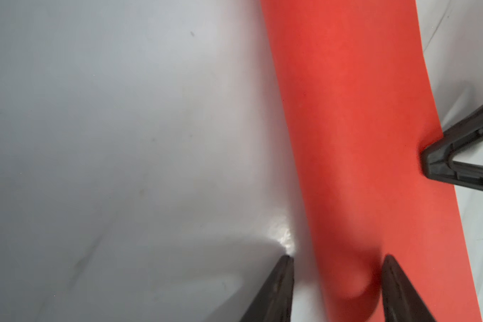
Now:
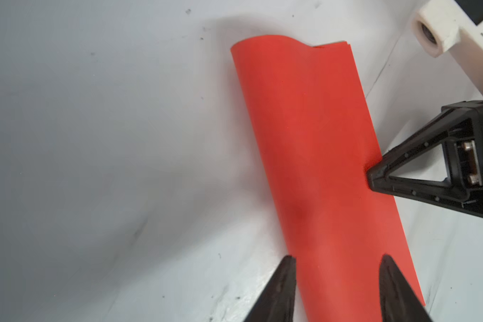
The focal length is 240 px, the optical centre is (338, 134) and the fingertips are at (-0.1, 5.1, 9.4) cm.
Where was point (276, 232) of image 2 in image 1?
[300, 234]
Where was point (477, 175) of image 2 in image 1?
out of view
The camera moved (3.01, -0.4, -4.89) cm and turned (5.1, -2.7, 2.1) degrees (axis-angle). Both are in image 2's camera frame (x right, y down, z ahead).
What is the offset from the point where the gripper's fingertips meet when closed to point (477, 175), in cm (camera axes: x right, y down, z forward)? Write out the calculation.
Same point in image 1: out of view, so can't triangulate
Depth ≈ 15.0 cm
Right of the camera ≈ 8.7 cm
Down from the camera ≈ 2.4 cm
From the fingertips = (right, down, depth) - fingertips = (8.7, 2.4, 15.0) - (-0.1, 5.1, 9.4) = (8.8, -2.7, 5.6) cm
Is that point where the fingertips would close? no
